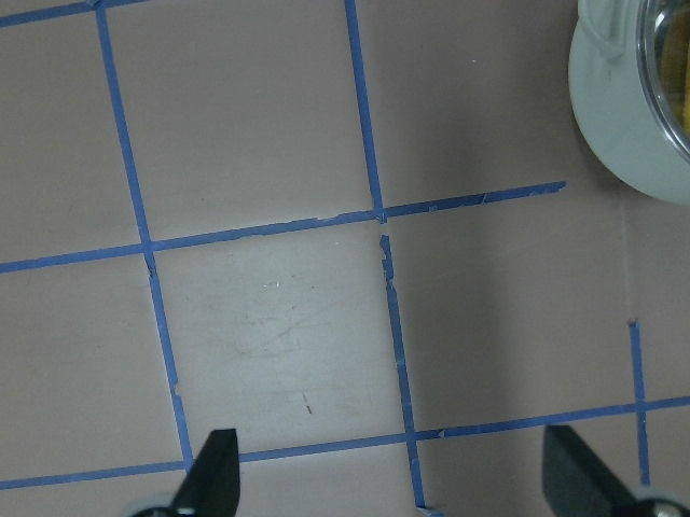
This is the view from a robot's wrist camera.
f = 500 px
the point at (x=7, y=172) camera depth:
50 centimeters.
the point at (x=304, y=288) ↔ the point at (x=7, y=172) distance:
32 centimeters.
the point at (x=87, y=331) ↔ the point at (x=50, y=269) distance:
7 centimeters.
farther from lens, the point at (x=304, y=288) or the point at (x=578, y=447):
The point at (x=304, y=288).
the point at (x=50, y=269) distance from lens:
51 centimeters.
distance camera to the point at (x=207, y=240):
51 centimeters.
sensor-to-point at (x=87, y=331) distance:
52 centimeters.
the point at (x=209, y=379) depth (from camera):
53 centimeters.
